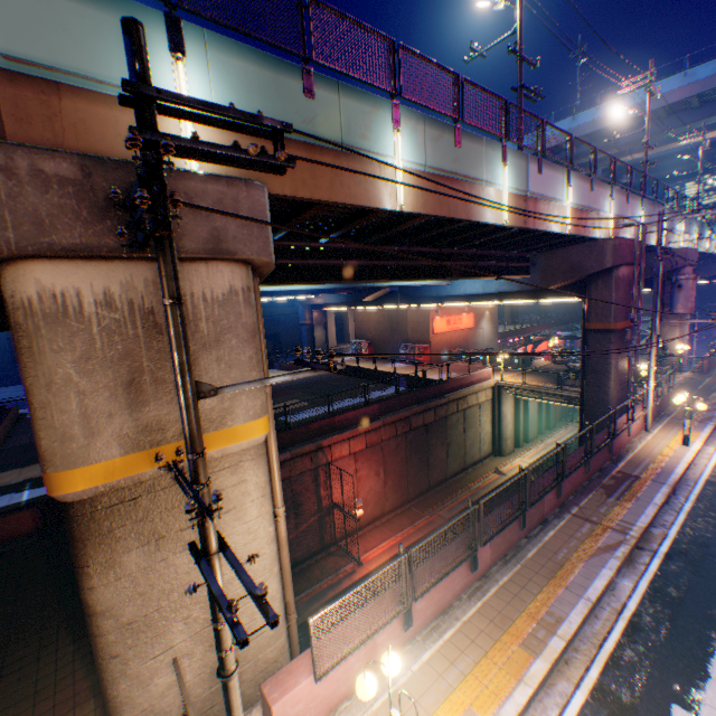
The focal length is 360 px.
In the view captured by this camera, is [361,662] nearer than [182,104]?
No

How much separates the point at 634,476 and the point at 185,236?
16328mm

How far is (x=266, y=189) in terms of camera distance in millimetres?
6406

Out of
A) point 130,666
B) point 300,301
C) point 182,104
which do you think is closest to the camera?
point 182,104

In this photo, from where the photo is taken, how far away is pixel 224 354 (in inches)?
239

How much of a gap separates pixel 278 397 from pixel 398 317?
16.9m

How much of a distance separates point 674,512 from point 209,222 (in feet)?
50.3

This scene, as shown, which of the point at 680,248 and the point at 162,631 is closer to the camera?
the point at 162,631

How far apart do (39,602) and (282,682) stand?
7.51 m

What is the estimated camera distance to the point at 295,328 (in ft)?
177

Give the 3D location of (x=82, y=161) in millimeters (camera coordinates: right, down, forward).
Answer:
(-3581, -2549, 4648)

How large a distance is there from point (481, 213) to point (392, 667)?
1161cm

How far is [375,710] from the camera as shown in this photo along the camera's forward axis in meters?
6.29

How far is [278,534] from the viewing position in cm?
766

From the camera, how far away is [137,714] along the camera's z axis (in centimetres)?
575

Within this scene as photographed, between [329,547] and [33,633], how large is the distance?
43.3 ft

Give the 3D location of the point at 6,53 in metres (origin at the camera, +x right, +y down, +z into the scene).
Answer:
(-4.61, -4.00, 4.70)

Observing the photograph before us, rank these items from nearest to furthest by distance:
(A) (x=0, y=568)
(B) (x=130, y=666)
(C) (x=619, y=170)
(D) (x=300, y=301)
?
(B) (x=130, y=666)
(A) (x=0, y=568)
(D) (x=300, y=301)
(C) (x=619, y=170)

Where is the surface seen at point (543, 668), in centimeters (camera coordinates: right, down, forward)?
(352, 589, 680)

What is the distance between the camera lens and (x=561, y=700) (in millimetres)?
6422

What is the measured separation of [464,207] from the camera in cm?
1095

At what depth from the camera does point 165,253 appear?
3.87 m

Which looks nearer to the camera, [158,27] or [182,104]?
[182,104]
